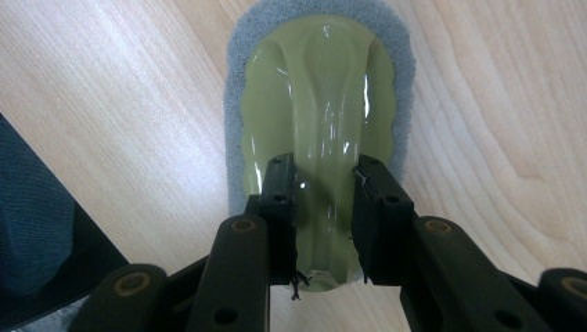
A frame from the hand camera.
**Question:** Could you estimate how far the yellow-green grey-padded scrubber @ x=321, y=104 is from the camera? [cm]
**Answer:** Looks like 9.3 centimeters.

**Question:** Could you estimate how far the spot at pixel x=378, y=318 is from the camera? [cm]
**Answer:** Looks like 21.2 centimeters.

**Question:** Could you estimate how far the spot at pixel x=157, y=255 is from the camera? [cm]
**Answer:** Looks like 19.0 centimeters.

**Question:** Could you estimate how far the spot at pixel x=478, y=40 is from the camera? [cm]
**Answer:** Looks like 17.4 centimeters.

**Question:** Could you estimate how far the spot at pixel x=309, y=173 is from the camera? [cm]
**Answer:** Looks like 9.6 centimeters.

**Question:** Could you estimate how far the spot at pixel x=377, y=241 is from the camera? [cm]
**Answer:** Looks like 7.8 centimeters.

